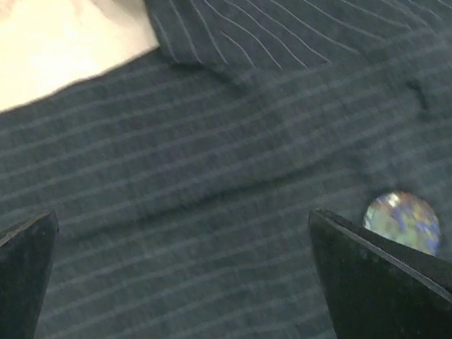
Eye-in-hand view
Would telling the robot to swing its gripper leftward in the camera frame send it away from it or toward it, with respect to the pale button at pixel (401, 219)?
away from it
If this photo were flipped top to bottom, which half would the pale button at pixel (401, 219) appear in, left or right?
right
